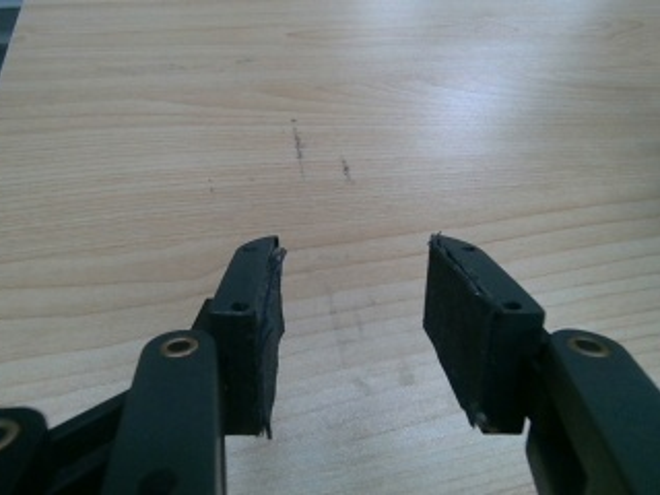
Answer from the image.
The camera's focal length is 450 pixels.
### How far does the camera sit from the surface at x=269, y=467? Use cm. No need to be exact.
Around 14 cm.

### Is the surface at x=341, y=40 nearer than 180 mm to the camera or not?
No.

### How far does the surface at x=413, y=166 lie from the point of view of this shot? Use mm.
Around 221 mm.

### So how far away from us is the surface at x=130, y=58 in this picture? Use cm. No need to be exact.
Around 25 cm.

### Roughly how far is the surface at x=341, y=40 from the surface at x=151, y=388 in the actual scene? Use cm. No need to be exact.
Around 26 cm.

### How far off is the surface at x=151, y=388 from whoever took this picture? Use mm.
Around 61 mm.

